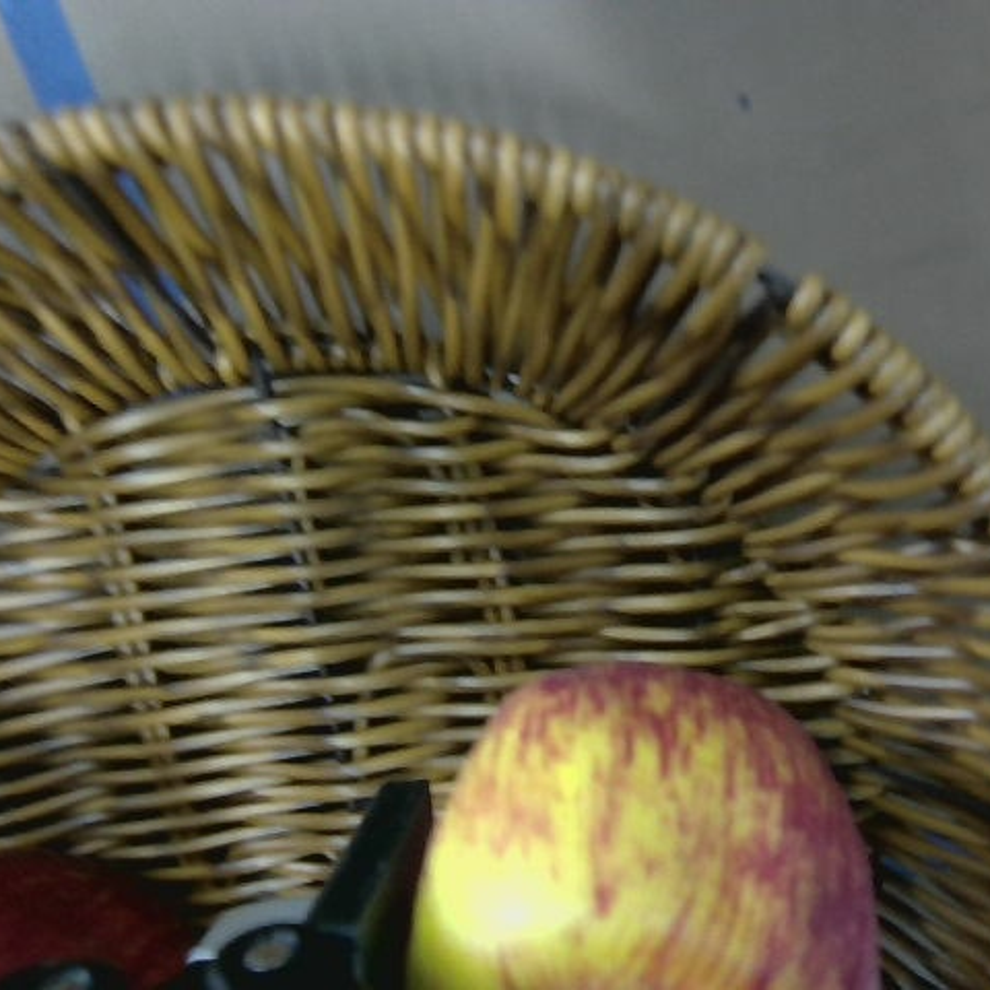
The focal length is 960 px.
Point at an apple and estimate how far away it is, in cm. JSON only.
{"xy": [646, 830], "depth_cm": 12.1}
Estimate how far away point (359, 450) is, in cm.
16.3
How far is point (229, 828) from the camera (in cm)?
17.8
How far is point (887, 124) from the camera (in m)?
0.158
